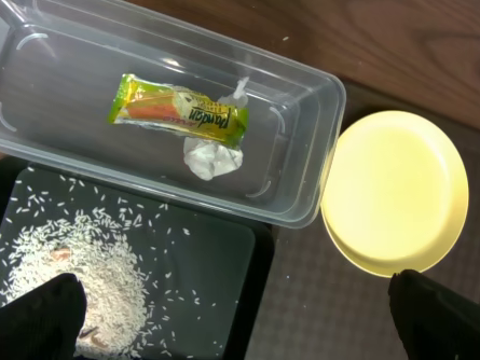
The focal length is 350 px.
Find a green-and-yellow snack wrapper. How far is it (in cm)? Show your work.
Pixel: (178, 112)
Edge pixels: (115, 97), (247, 125)
Size in the image = sqrt((247 - 115)^2 + (125 - 97)^2) = 135 px
Physical size: about 13.7 cm
Distance = focal length * physical size / size in the image = 350 * 13.7 / 135 = 35.5 cm
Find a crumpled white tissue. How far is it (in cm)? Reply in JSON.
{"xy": [213, 157], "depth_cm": 34.1}
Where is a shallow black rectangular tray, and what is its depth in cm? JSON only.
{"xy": [243, 285], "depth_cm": 37.9}
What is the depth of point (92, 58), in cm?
36.1
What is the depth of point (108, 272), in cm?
35.4
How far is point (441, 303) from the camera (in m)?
0.07
